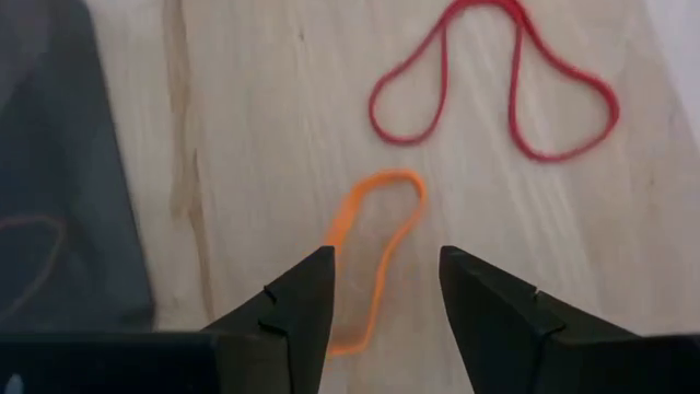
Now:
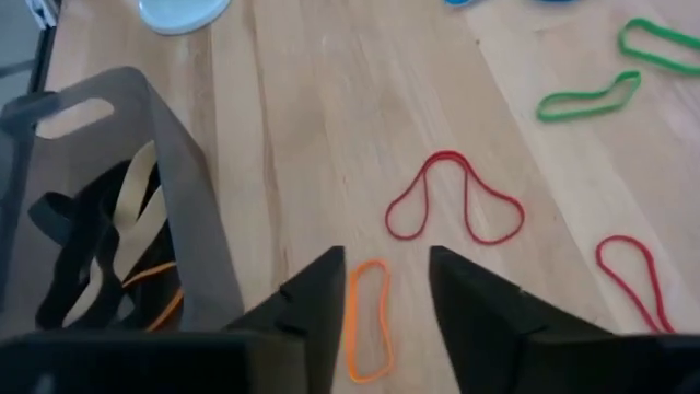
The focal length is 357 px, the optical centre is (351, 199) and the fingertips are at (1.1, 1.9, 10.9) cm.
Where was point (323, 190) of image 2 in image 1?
[264, 52]
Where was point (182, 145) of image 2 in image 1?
out of view
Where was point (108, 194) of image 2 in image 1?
out of view
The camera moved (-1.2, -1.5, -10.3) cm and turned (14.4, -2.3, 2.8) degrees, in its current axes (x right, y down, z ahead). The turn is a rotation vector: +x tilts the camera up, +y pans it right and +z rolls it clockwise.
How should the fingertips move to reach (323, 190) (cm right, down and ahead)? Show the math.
Match in image 1: (264, 52)
Lens distortion: small
Corrected for the turn = (264, 52) rotated by (-14.4, 2.3, -2.8) degrees = (280, 153)
Parallax in x = 280 - 323 = -43 px
Pixels from centre = 280 - 351 = -71 px
Depth = (focal length * move right - pixels from centre * move ahead) / parallax = (357 * (-1.2) - (-71) * (-10.3)) / (-43) = (-428.4 - 731.3) / (-43) = -1159.7 / (-43) = 27.0 cm
Right of the camera = (x - centre x) * depth / focal length = (323 - 351) * 27.0 / 357 = -2.1 cm
Down from the camera = (y - centre y) * depth / focal length = (190 - 199) * 27.0 / 357 = -0.7 cm
Offset = (right, down, depth) - fingertips = (-2.1, -0.7, 27.0) - (1.1, 1.9, 10.9) = (-3.2, -2.6, 16.1) cm
Would closing now pinch that exact spot? no
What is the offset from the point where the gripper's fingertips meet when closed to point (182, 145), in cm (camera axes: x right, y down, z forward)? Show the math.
Match in image 1: out of view, so can't triangulate
Depth ~ 25.3 cm
Right of the camera = (x - centre x) * depth / focal length = (182 - 351) * 25.3 / 357 = -12.0 cm
Down from the camera = (y - centre y) * depth / focal length = (145 - 199) * 25.3 / 357 = -3.8 cm
Offset = (right, down, depth) - fingertips = (-12.0, -3.8, 25.3) - (1.1, 1.9, 10.9) = (-13.1, -5.7, 14.4) cm
Would closing now pinch that exact spot? no
